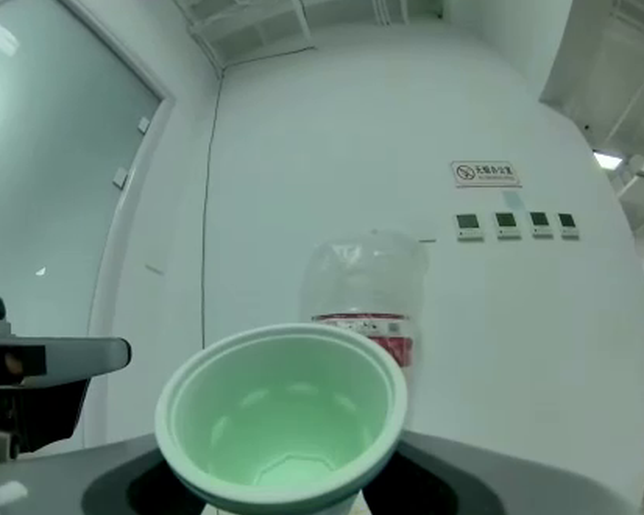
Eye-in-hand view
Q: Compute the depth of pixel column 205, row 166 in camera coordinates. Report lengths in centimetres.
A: 110.8 cm.
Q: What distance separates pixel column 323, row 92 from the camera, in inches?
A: 45.5 in.
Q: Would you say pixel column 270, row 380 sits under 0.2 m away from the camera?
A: Yep.
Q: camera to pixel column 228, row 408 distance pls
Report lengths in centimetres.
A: 6.8 cm.
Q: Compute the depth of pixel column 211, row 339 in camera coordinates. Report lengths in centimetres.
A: 73.4 cm.
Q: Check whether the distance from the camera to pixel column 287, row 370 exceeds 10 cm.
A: Nope.
